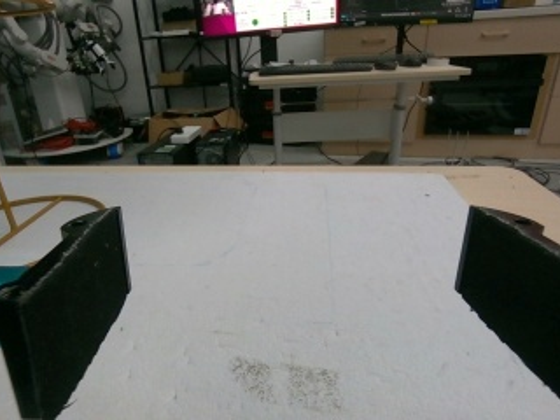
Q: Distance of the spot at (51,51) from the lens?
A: Approximately 240.2 centimeters.
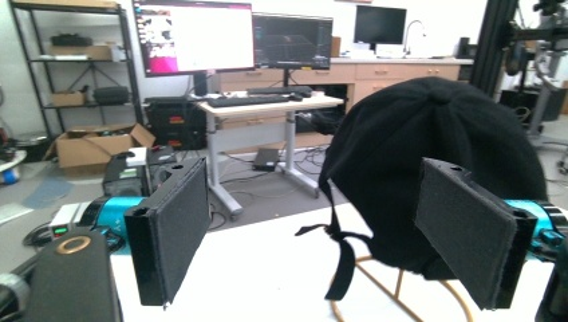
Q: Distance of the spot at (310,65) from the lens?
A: Approximately 186.6 centimeters.
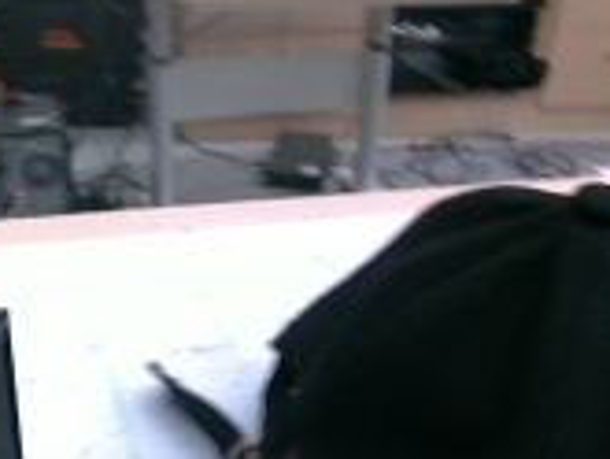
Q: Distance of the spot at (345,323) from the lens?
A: Approximately 23.4 centimeters.
